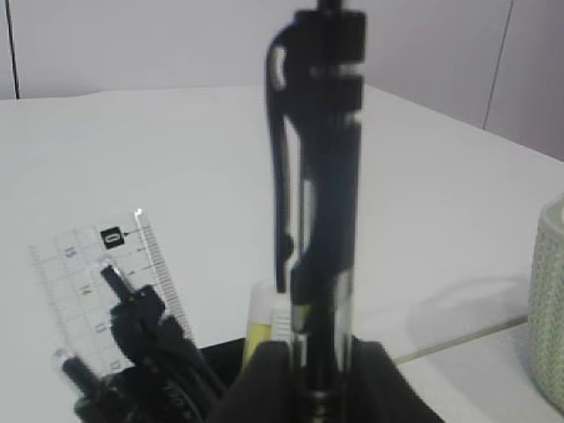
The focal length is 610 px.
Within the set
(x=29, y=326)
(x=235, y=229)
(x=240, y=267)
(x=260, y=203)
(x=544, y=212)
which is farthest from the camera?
(x=260, y=203)

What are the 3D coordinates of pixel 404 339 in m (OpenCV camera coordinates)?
(0.070, 0.073, 0.347)

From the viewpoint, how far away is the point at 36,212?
0.461 m

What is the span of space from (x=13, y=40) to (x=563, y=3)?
0.912m

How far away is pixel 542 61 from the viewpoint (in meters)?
1.138

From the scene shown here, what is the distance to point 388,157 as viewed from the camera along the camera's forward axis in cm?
64.3

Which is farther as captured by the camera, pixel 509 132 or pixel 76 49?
pixel 509 132

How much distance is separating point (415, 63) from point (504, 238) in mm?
588

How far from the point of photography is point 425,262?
0.436m

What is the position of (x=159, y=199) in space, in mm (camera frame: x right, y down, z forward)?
(-98, -9, 497)

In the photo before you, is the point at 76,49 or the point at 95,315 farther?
the point at 76,49

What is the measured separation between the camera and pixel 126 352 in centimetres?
14.7

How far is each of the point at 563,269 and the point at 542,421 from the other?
0.078m

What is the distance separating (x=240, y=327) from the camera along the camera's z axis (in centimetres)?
34.6

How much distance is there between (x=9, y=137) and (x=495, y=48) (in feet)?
2.674

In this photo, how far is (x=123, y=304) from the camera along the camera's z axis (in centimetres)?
15.1

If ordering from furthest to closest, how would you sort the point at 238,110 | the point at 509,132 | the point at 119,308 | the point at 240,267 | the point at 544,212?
the point at 509,132 > the point at 238,110 > the point at 240,267 > the point at 544,212 > the point at 119,308

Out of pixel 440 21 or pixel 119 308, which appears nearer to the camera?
pixel 119 308

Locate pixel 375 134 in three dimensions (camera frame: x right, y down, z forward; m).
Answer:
(0.109, -0.089, 0.713)

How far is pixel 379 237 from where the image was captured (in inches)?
18.46

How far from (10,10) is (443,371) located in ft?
2.090

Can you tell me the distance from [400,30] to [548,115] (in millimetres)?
430

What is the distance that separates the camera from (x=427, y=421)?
0.086 m
